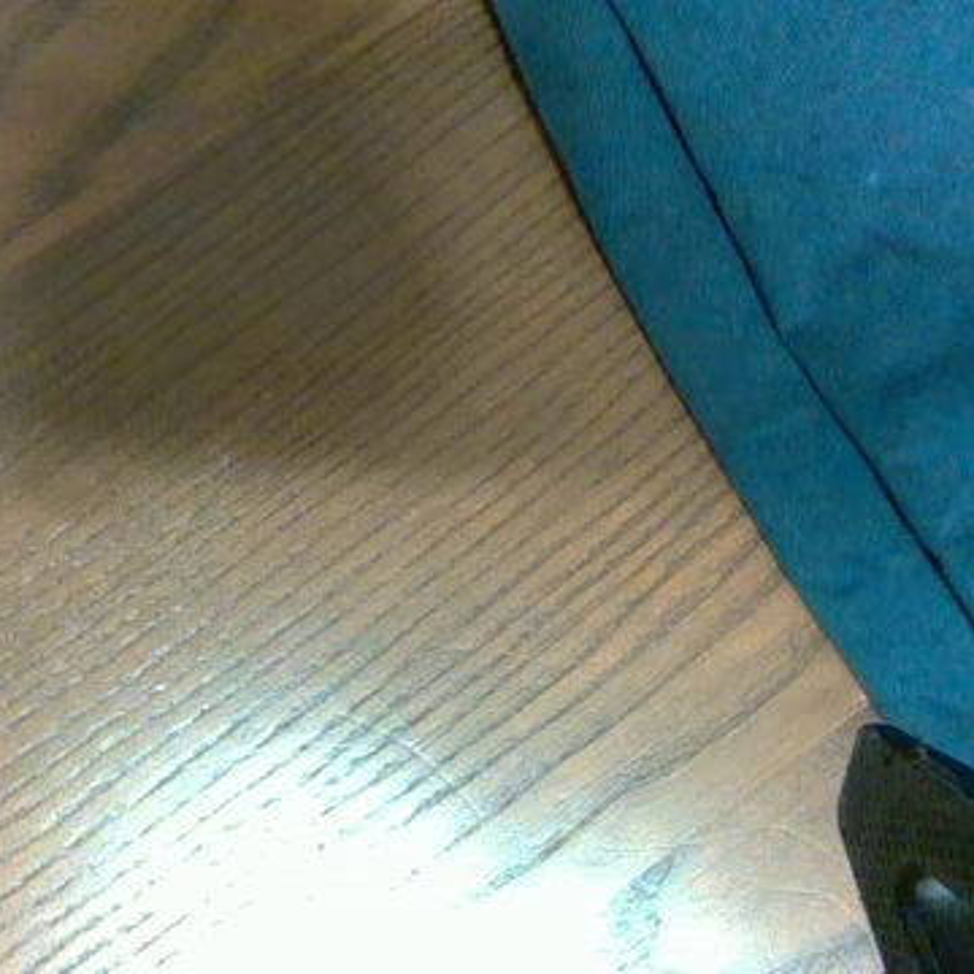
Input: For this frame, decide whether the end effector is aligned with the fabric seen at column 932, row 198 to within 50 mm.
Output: No.
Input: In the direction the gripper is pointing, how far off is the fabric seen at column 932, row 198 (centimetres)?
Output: 11.8
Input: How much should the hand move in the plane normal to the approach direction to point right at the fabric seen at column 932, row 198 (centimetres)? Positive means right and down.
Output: 10.9, -5.0
